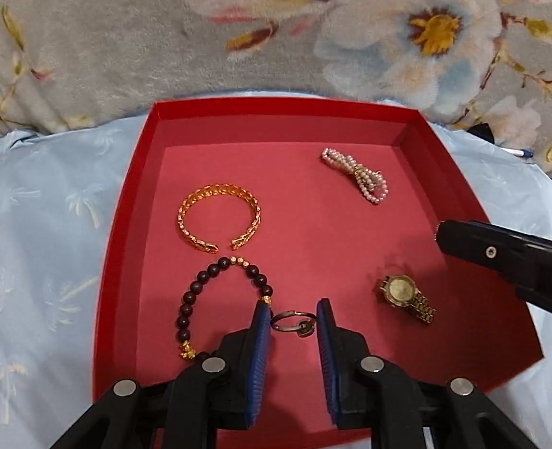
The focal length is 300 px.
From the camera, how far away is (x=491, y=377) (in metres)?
0.146

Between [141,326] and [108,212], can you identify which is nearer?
[141,326]

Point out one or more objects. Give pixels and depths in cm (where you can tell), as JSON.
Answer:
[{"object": "dark metal ring", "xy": [291, 320]}, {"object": "gold watch", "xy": [407, 298], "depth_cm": 17.0}, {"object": "gold bangle", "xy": [217, 223]}, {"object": "dark bead bracelet", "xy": [214, 304]}, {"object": "grey floral blanket", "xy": [195, 15], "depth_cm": 23.1}, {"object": "red tray", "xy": [132, 226], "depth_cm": 16.9}]

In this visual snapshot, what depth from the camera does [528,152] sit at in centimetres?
35.9

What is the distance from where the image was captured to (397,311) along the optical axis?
0.178 metres

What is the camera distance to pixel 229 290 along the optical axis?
7.02 inches

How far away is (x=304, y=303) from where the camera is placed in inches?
7.00

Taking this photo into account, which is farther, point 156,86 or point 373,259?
point 156,86

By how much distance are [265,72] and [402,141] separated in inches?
6.49

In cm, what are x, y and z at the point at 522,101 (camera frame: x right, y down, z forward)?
(35.3, -18.3, 28.9)

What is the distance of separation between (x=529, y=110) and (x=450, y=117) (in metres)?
0.145

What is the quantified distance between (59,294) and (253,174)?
0.585 feet

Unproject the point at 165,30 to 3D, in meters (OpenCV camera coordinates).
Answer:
(-0.115, -0.197, 0.240)

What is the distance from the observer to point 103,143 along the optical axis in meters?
0.271

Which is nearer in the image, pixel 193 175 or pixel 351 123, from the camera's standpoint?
pixel 193 175

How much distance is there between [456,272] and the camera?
0.197 m

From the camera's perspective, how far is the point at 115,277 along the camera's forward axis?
0.451ft

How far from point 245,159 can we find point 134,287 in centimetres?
13.9
